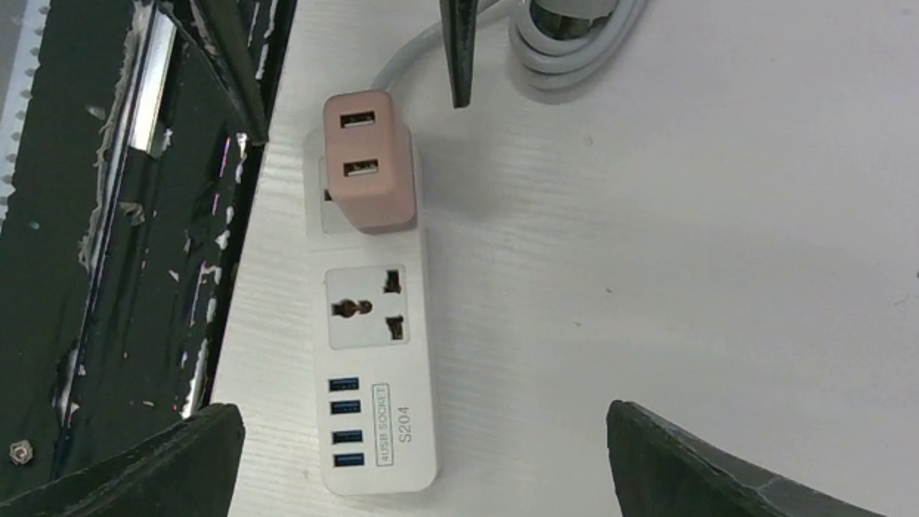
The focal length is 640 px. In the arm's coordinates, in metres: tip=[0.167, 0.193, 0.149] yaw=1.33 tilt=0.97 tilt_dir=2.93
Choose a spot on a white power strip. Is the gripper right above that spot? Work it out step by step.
White power strip: pixel (367, 266)
Spot straight below the gripper: (437, 404)
Error right in the image ≈ -0.029 m
Error up in the image ≈ 0.058 m
Image right, in the arm's axes = (cos(yaw), sin(yaw)) = (cos(1.33), sin(1.33)) = (0.238, 0.971)
Image up, in the arm's axes = (-sin(yaw), cos(yaw)) = (-0.971, 0.238)
Move = error right × image right + error up × image up = -0.029 × (0.238, 0.971) + 0.058 × (-0.971, 0.238) = (-0.063, -0.014) m
New position = tip + move = (0.167, 0.193) + (-0.063, -0.014) = (0.104, 0.179) m
Distance to move = √((-0.063)² + (-0.014)²) = 0.065 m
Lined up (within 0.02 m)? 0.065 ≥ 0.02, so no
